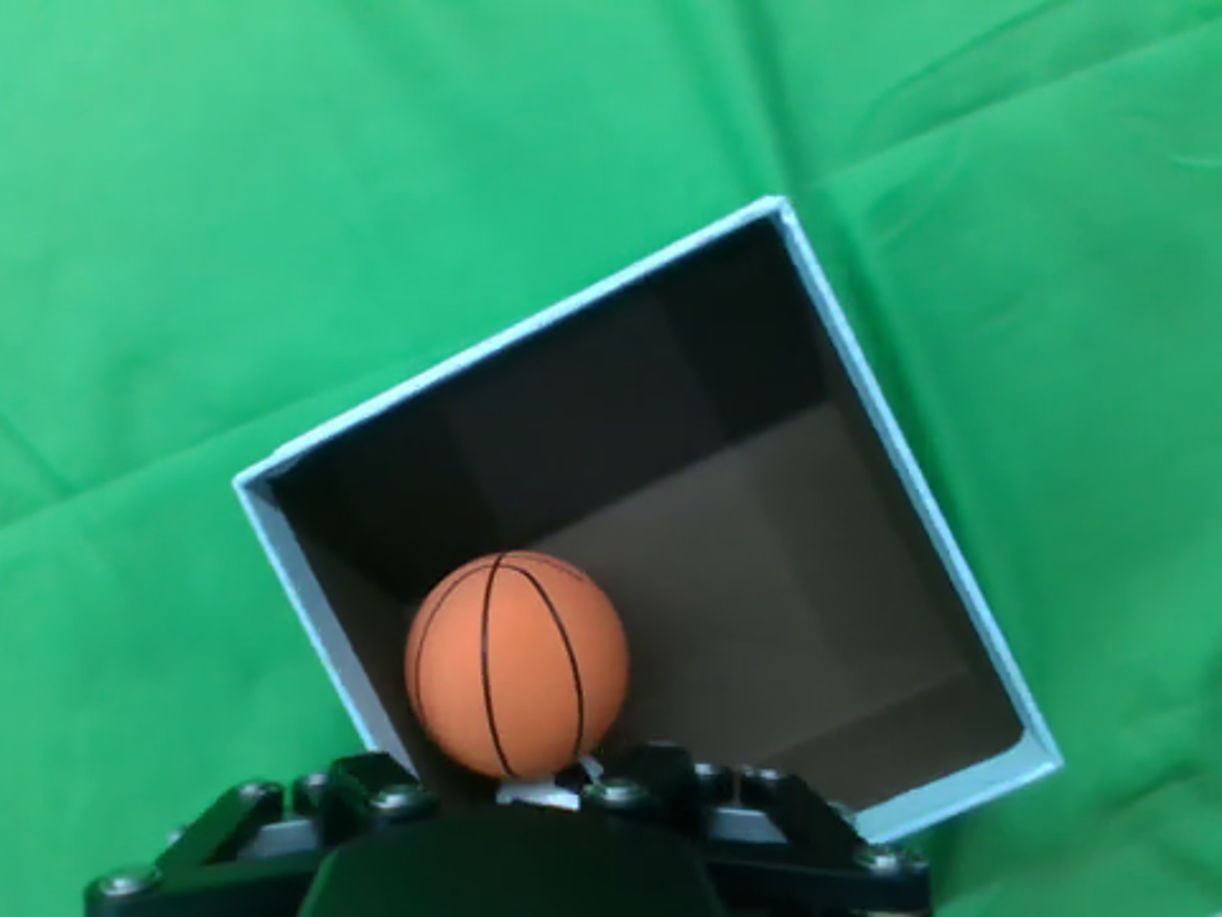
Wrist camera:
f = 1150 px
Based on the image, is the orange basketball more than 10 cm across? Answer in JSON.
Answer: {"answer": false}
For the box at (x=655, y=436) to reach the orange basketball, which vertical direction in the image does it need to move? Answer in JSON.
Answer: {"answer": "down"}
